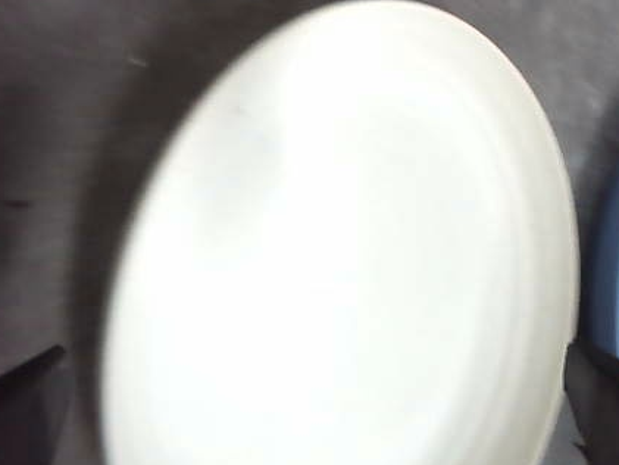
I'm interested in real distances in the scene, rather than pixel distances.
[request] What is the distance between the spot at pixel x=69, y=271 and the spot at pixel x=287, y=406, measured point to point? No need to be exact.
[reply] approx. 3 inches
[request] Say how far the spot at pixel x=268, y=75 is from the spot at pixel x=324, y=292. No need to be exact.
[reply] approx. 3 inches
[request] Please tell me the depth of the spot at pixel x=69, y=271 as seen from the camera. No need to be exact.
[reply] approx. 7 inches
[request] Please determine how far apart the spot at pixel x=360, y=327 and the spot at pixel x=299, y=77 are. No need to be exact.
[reply] approx. 4 inches
[request] Give me the depth of the spot at pixel x=287, y=406. No need to be exact.
[reply] approx. 9 inches
[request] Range to the spot at pixel x=299, y=77? No need to be exact.
[reply] approx. 8 inches
